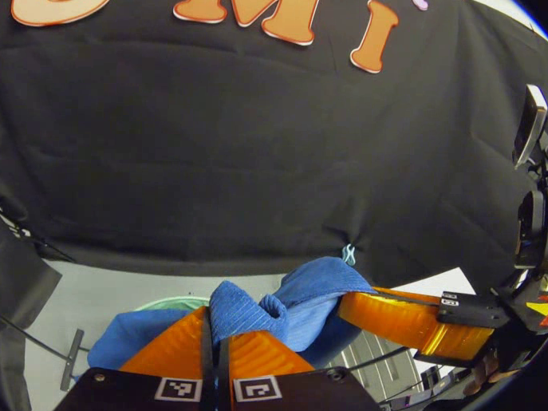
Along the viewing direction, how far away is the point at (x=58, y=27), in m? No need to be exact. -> I'd estimate 0.26 m.
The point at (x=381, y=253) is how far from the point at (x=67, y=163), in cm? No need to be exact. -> About 159 cm, straight-line.
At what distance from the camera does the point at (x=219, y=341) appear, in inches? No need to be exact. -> I'd estimate 4 in.
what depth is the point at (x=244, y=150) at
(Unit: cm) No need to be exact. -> Maybe 72 cm.
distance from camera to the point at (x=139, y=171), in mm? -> 648 mm, roughly.
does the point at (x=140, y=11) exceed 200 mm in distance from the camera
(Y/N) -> Y
